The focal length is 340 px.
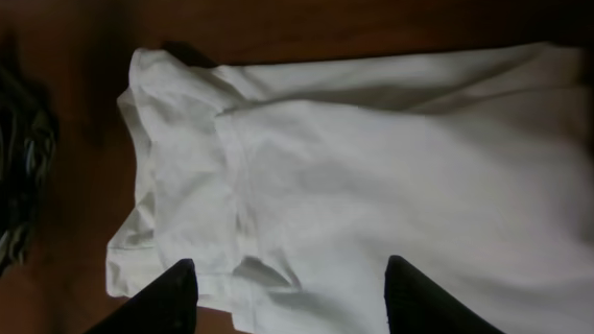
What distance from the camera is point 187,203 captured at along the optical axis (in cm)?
33.1

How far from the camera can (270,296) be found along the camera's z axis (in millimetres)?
290

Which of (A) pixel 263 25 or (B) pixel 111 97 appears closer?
(A) pixel 263 25

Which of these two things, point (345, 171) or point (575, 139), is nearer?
point (575, 139)

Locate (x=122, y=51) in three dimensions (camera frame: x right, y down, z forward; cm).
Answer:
(-20.6, -13.6, 39.0)

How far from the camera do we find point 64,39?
0.455 metres

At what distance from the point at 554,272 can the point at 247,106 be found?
0.243 m

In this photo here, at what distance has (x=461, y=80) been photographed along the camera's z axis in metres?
0.217

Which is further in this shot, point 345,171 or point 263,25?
point 263,25

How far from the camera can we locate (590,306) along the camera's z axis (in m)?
0.188

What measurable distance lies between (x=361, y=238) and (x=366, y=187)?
0.124 feet

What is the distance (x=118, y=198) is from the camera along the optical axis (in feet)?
1.295

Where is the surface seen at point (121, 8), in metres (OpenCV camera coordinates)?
(-0.209, -0.188, 0.391)

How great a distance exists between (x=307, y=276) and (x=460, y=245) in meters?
0.116

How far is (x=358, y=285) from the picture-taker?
25.2 cm

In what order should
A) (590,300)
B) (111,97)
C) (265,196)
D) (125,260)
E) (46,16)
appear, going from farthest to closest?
(46,16) → (111,97) → (125,260) → (265,196) → (590,300)

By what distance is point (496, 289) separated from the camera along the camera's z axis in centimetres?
20.9

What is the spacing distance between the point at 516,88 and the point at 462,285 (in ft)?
0.412

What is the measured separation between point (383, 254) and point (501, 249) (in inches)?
2.85

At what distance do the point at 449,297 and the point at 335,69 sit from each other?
0.213 metres

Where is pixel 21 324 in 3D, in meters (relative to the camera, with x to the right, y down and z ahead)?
(-0.432, 0.247, 0.520)

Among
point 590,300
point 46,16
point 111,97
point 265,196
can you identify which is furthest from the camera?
point 46,16

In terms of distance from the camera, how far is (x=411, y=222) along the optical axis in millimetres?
233
